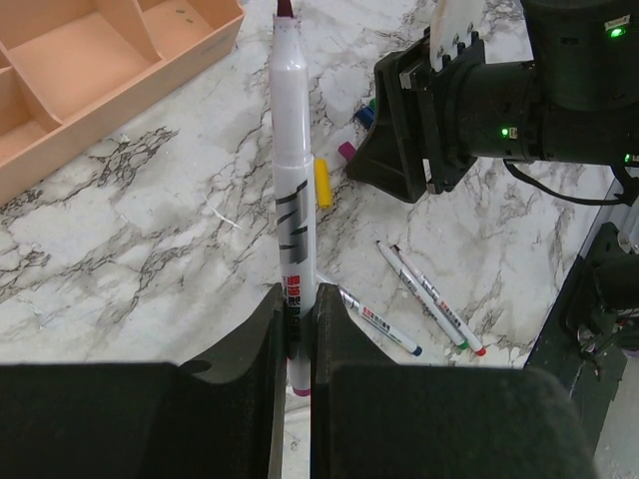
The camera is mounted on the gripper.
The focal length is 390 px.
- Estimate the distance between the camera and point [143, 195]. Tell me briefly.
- 27.2 centimetres from the camera.
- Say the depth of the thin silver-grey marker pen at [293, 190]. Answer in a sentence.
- It's 9.2 centimetres away.
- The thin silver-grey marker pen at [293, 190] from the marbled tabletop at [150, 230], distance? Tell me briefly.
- 21.0 centimetres or so.
